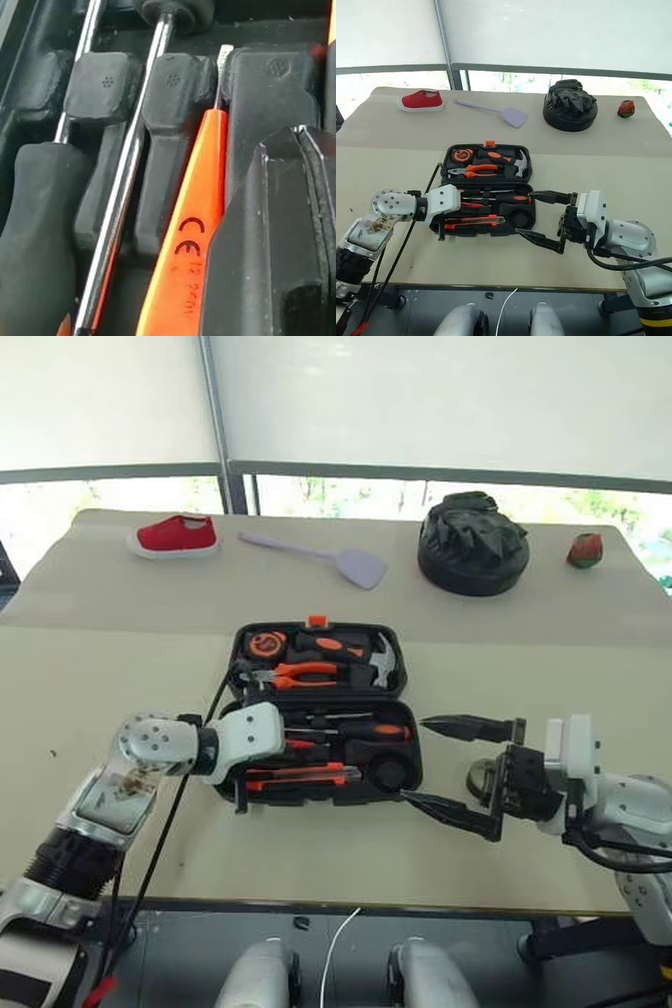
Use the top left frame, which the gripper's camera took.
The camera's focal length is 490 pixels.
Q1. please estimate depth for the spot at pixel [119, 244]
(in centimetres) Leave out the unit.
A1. 11.8

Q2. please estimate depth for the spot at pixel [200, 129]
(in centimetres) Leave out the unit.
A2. 11.5

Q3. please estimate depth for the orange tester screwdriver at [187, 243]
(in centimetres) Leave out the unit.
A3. 10.6

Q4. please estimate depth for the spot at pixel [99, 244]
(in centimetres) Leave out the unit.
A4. 11.7

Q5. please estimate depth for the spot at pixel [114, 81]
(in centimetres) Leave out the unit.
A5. 12.8

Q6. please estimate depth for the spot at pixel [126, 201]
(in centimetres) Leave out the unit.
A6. 11.9

